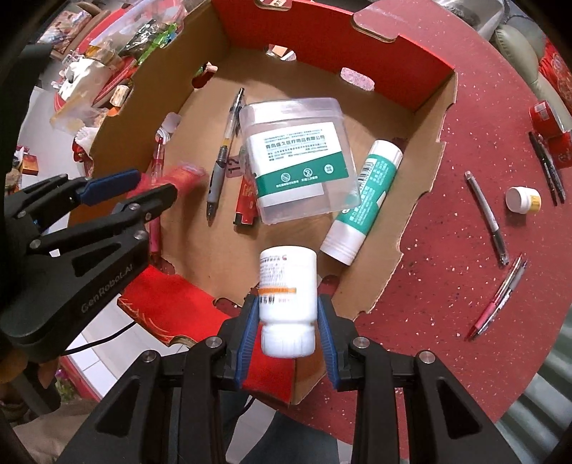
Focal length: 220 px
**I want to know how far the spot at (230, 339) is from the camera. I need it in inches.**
About 3.2 in

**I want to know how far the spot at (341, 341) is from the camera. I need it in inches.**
About 3.1 in

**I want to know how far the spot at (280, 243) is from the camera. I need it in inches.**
About 7.8 in

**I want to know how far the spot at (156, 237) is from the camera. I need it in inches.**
About 7.8 in

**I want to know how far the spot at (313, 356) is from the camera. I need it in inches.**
About 5.7 in

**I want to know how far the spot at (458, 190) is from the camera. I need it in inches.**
About 7.1 in

